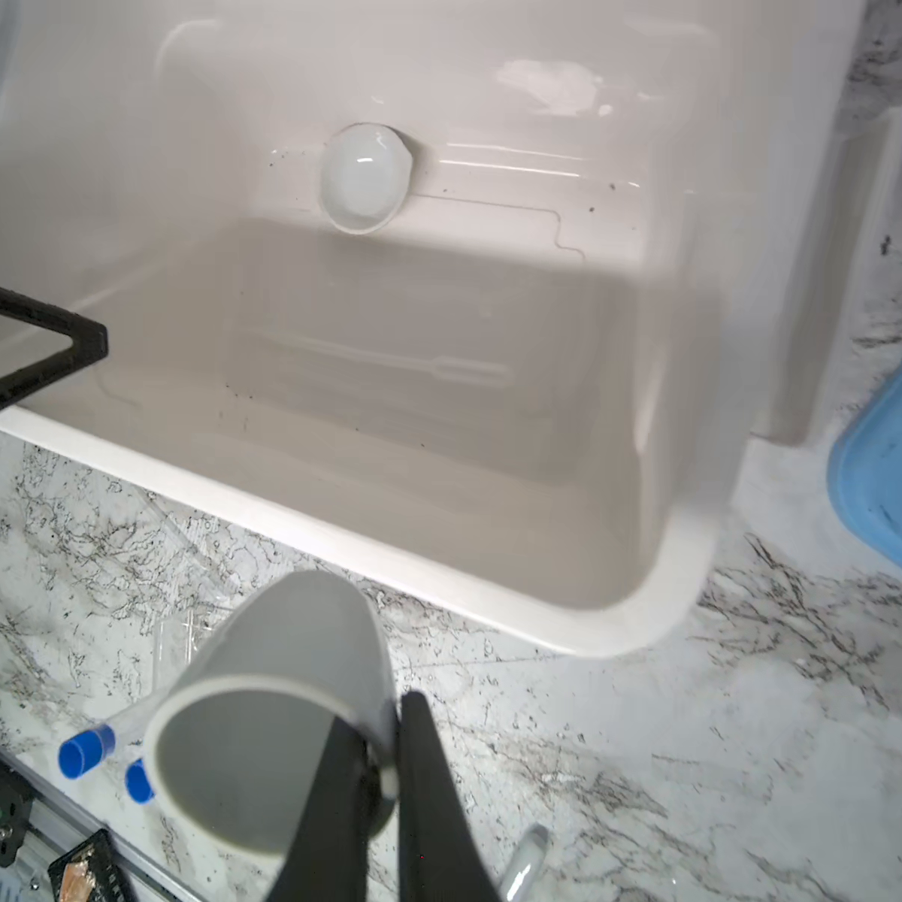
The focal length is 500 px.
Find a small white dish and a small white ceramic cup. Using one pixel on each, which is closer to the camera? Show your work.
Small white dish: at (364, 158), depth ≈ 35.8 cm
Small white ceramic cup: at (289, 668), depth ≈ 8.6 cm
Compare the depths: 8.6 < 35.8
Closer to the camera: small white ceramic cup
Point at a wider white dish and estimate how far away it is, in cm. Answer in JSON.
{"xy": [464, 396], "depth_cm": 33.1}
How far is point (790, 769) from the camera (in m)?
0.268
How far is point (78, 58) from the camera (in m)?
0.250
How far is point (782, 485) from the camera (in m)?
0.272
